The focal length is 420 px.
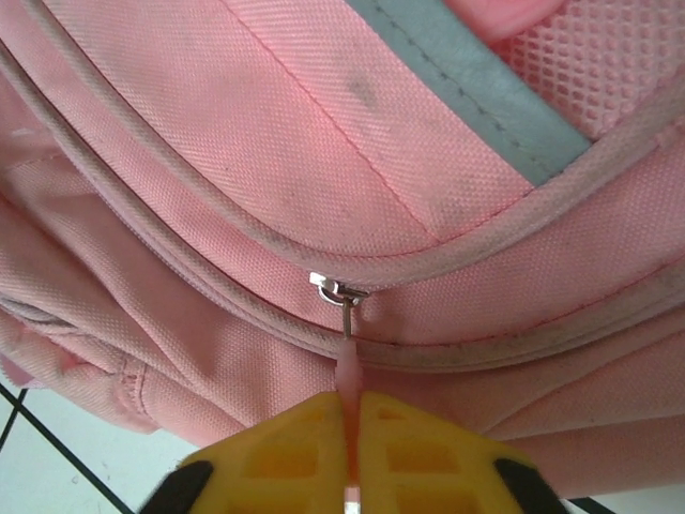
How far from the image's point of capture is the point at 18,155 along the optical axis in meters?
0.119

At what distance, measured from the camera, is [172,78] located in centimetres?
9.1

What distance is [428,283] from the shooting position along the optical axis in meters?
0.090

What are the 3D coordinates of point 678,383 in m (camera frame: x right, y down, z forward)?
(0.071, 0.026, 0.089)

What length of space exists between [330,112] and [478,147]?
0.029 meters

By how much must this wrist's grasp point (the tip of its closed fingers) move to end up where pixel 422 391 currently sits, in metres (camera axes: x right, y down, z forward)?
(0.017, -0.003, 0.008)

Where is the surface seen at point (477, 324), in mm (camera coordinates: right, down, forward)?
(30, 14, 93)

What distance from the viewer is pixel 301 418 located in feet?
0.257

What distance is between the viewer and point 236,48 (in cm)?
8.4

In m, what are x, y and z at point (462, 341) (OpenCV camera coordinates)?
(0.027, 0.018, 0.095)

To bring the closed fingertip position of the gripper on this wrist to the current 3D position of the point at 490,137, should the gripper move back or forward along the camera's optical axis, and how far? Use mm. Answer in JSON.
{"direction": "back", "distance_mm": 19}

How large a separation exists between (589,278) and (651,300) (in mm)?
11

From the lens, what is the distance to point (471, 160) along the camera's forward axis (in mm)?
76

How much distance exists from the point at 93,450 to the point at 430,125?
187 millimetres

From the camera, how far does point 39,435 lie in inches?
7.41

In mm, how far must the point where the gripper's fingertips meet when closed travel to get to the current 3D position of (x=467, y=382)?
29

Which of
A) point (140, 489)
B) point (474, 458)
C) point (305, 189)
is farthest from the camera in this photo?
point (140, 489)

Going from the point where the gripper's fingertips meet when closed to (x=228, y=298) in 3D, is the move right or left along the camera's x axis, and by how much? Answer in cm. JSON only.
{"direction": "left", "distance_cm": 3.0}

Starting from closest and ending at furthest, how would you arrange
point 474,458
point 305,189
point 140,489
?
point 474,458 < point 305,189 < point 140,489

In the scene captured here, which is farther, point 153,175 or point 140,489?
point 140,489

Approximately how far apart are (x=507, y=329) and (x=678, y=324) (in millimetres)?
34

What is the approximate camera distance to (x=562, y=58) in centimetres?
7.0

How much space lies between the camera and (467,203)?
3.11 inches

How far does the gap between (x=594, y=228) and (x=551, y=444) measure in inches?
2.26

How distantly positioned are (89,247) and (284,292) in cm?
5.7

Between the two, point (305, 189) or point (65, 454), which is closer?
point (305, 189)

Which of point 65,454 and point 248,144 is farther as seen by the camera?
point 65,454
